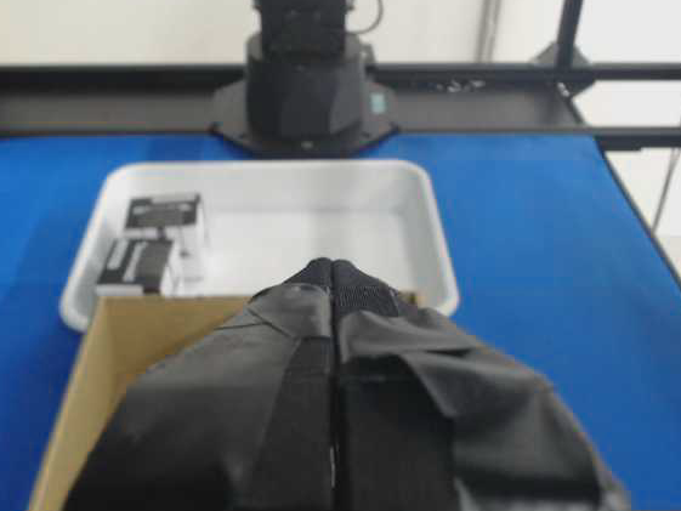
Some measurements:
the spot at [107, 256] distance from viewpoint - 60.1 cm
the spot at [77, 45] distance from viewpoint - 164.3 cm
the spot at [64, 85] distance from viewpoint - 95.7 cm
